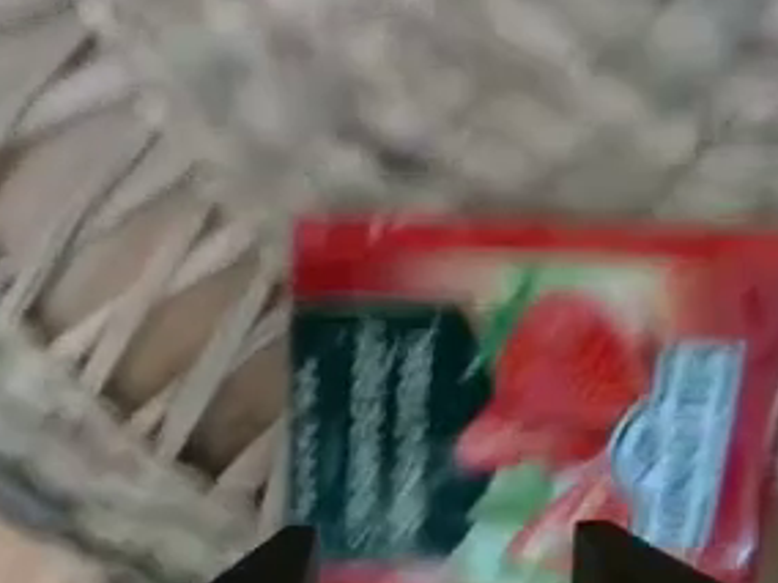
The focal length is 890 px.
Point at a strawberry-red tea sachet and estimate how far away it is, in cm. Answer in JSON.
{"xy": [543, 362], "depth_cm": 13.3}
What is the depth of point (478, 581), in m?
0.15
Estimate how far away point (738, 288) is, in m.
0.13
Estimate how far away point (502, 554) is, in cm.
14.4
